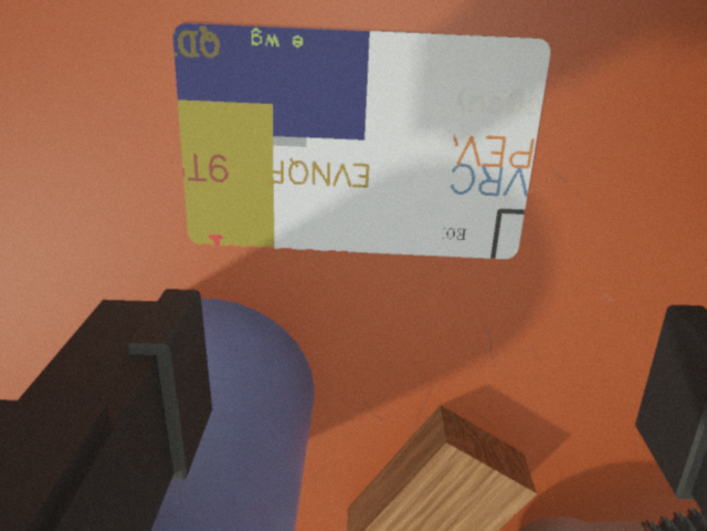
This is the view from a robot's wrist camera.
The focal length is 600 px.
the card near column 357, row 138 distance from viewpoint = 14.6 cm.
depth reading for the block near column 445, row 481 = 16.9 cm.
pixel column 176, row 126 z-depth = 14.7 cm.
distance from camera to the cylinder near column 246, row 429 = 12.8 cm.
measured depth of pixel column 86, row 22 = 13.8 cm.
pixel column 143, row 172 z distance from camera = 15.2 cm.
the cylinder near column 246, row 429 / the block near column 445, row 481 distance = 6.8 cm.
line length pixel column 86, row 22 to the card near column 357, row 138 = 6.7 cm.
